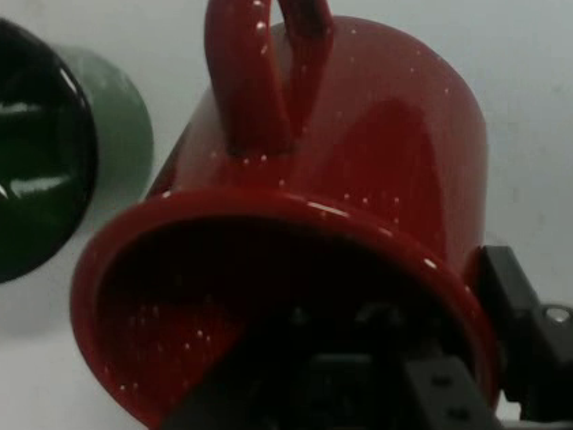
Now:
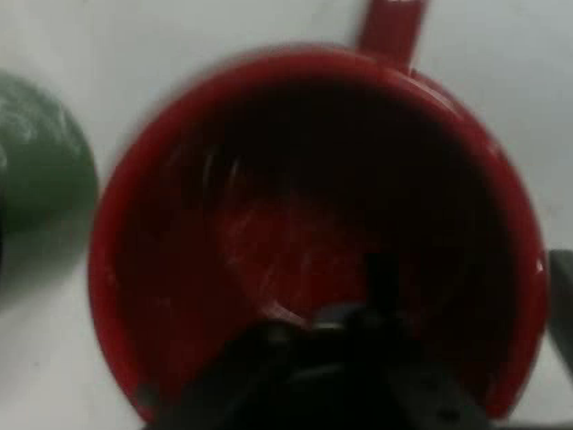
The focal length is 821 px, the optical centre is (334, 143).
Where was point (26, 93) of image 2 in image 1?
[95, 62]
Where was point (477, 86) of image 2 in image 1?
[447, 32]
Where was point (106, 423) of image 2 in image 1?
hidden
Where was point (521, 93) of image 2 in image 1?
[482, 34]
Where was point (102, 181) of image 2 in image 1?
[156, 132]
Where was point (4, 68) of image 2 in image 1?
[73, 48]
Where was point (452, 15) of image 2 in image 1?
out of view
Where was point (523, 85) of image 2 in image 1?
[483, 28]
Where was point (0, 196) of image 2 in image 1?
[95, 120]
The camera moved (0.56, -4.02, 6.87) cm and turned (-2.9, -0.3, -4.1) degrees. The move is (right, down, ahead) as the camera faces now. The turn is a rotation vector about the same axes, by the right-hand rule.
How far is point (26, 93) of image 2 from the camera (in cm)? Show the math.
Match in image 1: (95, 62)
Lens distortion: small
Without the rotation = (95, 62) rotated by (2.9, 0.3, 4.1) degrees = (106, 3)
Shift in y = 3 - 93 = -90 px
Pixels from centre = 3 - 143 = -140 px
Depth = (focal length * move down - pixels from centre * move ahead) / shift = (821 * (-4.02) - (-140) * 6.87) / (-90) = (-3300.42 - (-961.8)) / (-90) = -2338.62 / (-90) = 26.0 cm
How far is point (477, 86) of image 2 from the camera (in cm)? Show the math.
Match in image 1: (447, 32)
Lens distortion: small
Without the rotation = (447, 32) rotated by (2.9, 0.3, 4.1) degrees = (462, -2)
Shift in y = -2 - 86 = -88 px
Pixels from centre = -2 - 143 = -145 px
Depth = (focal length * move down - pixels from centre * move ahead) / shift = (821 * (-4.02) - (-145) * 6.87) / (-88) = (-3300.42 - (-996.15)) / (-88) = -2304.27 / (-88) = 26.2 cm
